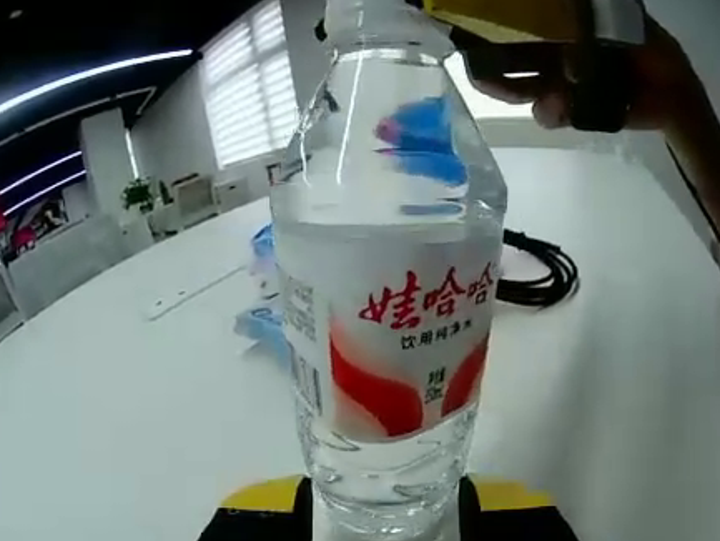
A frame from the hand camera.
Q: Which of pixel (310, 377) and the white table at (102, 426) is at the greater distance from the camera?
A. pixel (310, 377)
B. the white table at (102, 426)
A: B
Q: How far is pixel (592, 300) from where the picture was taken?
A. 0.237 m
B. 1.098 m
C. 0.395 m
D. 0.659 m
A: A
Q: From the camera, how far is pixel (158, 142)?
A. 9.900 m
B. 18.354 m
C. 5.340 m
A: C
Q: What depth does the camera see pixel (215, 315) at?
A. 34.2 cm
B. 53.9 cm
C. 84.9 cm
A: A
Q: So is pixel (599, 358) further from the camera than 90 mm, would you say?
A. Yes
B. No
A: A
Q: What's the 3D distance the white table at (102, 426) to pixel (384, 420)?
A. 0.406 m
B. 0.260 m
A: B
